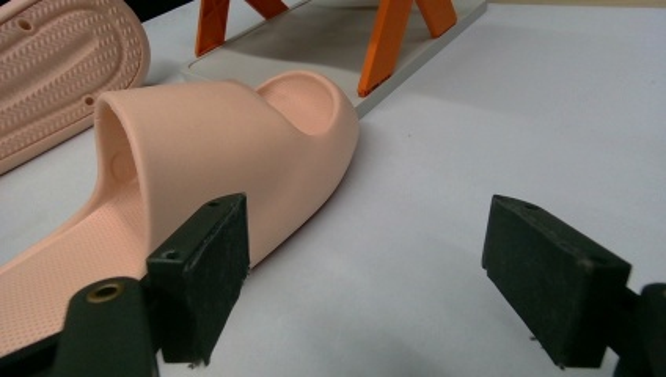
- Please tell me the depth of point (62, 269) as seen from the camera. In mm, please. Number only.
= 173
- Please tell me the depth of the upright sandal at (236, 153) as seen from the camera. In mm, please. Number only.
= 155
- Please tell me the depth of point (536, 228) as seen from the camera. In mm, please. Number only.
= 77
- Please tell me the depth of point (599, 44) as seen from the camera. In mm, please. Number only.
= 263
- Please tell me the depth of point (490, 95) as seen from the camera. In mm, please. Number only.
= 243
- Please tell me the depth of point (358, 237) as seen from the camera. In mm, please. Number only.
= 175
- Estimate the distance from the camera to point (270, 55). In mm, please. Number only.
= 354
